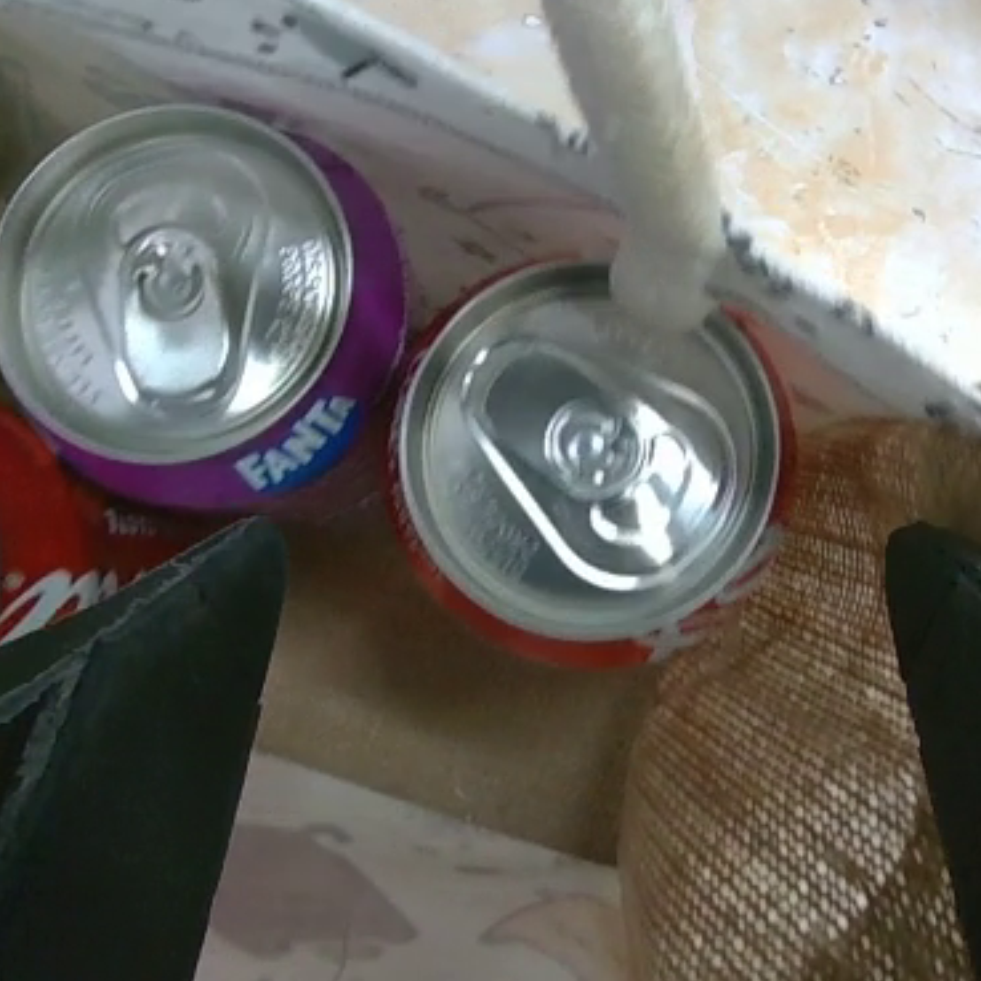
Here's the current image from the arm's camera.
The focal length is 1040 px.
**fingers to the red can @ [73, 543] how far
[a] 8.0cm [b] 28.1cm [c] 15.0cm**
a

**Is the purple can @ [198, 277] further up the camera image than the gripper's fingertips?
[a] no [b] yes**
b

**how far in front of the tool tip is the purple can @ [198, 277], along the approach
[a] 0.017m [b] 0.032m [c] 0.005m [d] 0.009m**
b

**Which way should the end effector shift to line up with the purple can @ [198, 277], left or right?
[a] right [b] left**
b

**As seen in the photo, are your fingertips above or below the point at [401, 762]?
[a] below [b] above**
b

